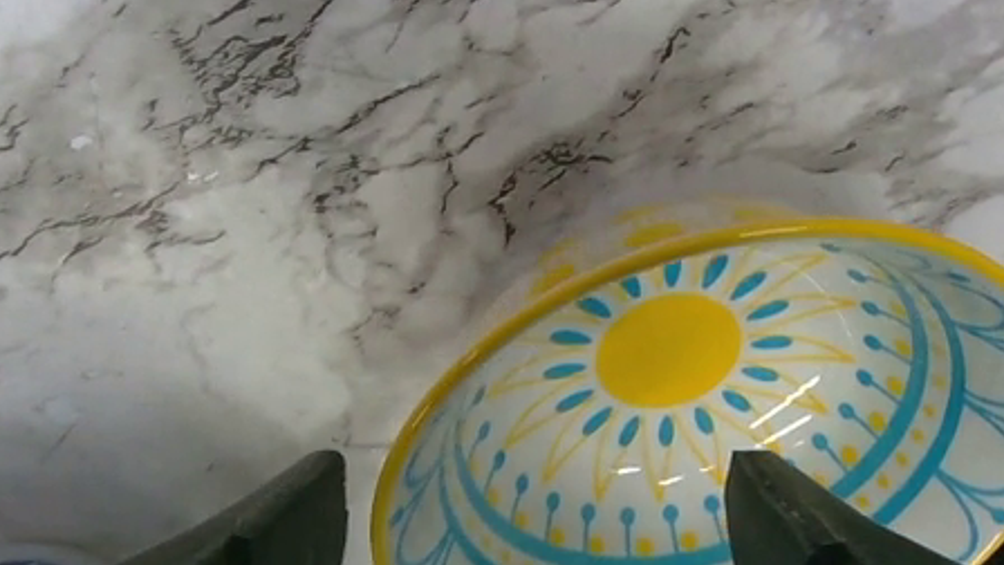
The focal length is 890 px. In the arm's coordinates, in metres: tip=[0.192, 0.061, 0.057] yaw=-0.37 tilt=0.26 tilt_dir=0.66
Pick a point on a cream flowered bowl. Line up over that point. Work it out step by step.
Cream flowered bowl: pixel (552, 532)
Spot straight below the gripper: (516, 340)
Offset right in the picture ≈ 0.005 m
Offset up in the picture ≈ -0.043 m
Picture right, in the arm's axes = (cos(yaw), sin(yaw)) = (cos(-0.37), sin(-0.37)) = (0.932, -0.362)
Picture up, in the arm's axes = (-sin(yaw), cos(yaw)) = (0.362, 0.932)
Move = offset right × picture right + offset up × picture up = 0.005 × (0.932, -0.362) + (-0.043) × (0.362, 0.932) = (-0.011, -0.042) m
New position = tip + move = (0.192, 0.061) + (-0.011, -0.042) = (0.181, 0.019) m
Length of the move = √((-0.011)² + (-0.042)²) = 0.043 m
Lined up already (within 0.02 m)? 0.043 ≥ 0.02, so no
